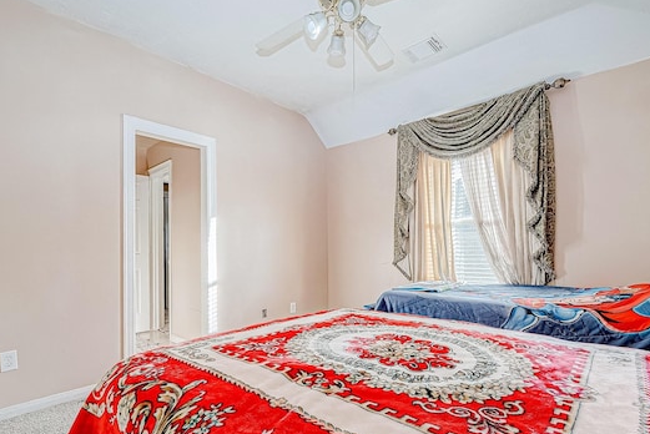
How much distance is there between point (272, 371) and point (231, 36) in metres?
2.68

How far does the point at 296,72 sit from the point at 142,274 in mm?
3097

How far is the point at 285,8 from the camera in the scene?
2.55m

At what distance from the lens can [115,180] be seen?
2875mm

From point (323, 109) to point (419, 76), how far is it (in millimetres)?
1243

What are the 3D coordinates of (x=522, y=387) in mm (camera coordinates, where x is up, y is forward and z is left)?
(-429, 940, -495)

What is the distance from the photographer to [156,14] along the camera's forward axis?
8.59ft

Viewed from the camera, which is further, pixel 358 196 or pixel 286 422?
pixel 358 196

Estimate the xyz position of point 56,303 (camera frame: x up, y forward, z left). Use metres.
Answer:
(-0.60, 2.51, 1.84)

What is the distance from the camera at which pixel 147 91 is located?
311 cm

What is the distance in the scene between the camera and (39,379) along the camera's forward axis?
2405 mm

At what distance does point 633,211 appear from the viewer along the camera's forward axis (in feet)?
8.78

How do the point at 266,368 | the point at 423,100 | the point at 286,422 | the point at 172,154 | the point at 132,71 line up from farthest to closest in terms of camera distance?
the point at 172,154 > the point at 423,100 > the point at 132,71 > the point at 266,368 > the point at 286,422

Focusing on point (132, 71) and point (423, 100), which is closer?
point (132, 71)

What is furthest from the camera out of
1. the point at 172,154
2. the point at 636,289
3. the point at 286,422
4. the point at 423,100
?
the point at 172,154

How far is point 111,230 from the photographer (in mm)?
2830

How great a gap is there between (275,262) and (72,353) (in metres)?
2.04

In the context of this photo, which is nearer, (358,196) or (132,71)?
(132,71)

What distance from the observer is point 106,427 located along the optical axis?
1.10 metres

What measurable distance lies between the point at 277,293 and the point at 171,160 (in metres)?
2.03

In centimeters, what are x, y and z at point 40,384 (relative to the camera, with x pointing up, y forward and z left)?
(-111, 241, 187)

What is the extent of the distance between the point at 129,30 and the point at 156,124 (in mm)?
712

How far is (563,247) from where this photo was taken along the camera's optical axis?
298 cm
